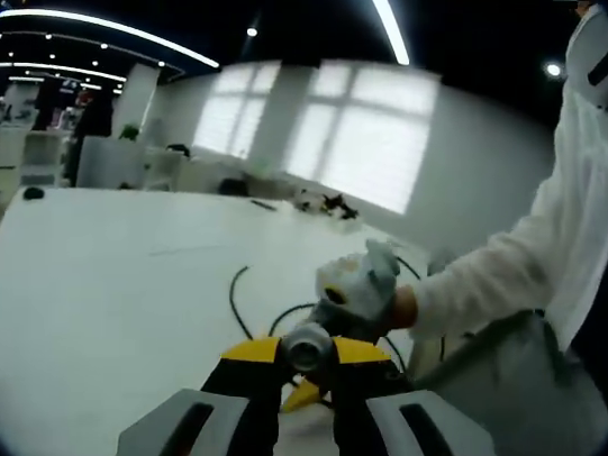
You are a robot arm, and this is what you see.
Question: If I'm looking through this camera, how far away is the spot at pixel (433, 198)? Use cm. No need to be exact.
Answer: I'd estimate 213 centimeters.

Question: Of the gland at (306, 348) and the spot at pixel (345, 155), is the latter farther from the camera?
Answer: Yes

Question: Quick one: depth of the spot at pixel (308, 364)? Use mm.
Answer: Looks like 91 millimeters.

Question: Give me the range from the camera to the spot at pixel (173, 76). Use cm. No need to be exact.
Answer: The camera is 413 centimeters from the spot at pixel (173, 76).

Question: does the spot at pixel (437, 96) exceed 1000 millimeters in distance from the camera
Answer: Yes

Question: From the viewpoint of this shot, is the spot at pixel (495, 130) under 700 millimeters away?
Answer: No

